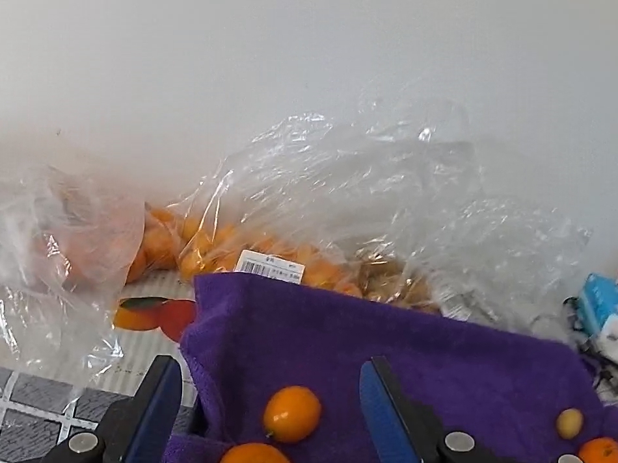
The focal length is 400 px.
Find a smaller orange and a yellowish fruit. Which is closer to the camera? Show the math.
Smaller orange: at (293, 411), depth ≈ 21.5 cm
Yellowish fruit: at (568, 425), depth ≈ 24.1 cm
Comparison: 21.5 < 24.1
Closer to the camera: smaller orange
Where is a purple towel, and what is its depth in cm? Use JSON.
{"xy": [257, 337], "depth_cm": 28.3}
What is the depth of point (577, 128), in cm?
38.6
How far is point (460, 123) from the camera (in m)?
0.387
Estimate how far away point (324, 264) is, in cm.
34.9
